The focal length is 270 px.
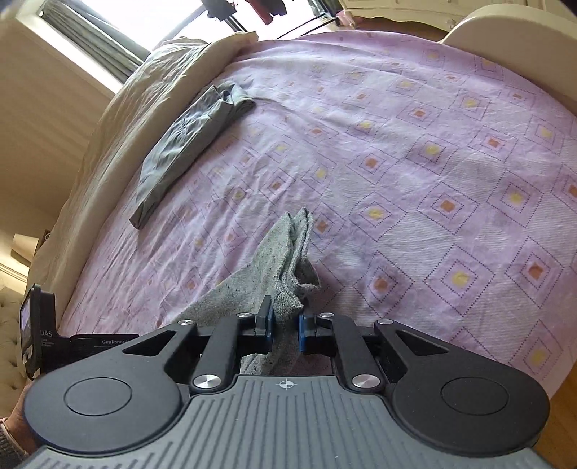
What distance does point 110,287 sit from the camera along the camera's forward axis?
504 mm

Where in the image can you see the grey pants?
(288, 252)

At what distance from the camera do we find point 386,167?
8.82 inches

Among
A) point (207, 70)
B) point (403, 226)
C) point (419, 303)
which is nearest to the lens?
point (419, 303)

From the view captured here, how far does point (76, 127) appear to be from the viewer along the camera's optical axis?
1.522 metres

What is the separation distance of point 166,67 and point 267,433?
118.4 cm

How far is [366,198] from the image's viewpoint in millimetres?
224

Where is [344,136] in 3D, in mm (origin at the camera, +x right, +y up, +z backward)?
(62, 116, -269)

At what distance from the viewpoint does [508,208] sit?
0.146 meters

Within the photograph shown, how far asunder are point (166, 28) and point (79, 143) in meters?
1.278

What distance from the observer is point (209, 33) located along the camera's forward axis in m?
1.797

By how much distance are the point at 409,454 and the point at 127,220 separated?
2.282 feet

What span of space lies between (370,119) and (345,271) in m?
0.169

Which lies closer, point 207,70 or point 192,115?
point 192,115

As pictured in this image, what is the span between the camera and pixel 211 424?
44mm

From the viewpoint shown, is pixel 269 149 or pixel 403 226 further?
pixel 269 149

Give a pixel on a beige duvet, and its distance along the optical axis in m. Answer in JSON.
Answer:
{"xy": [119, 119], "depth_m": 0.909}

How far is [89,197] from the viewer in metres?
0.796

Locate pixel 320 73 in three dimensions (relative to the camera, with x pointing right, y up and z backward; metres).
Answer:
(0.053, 0.265, -0.355)
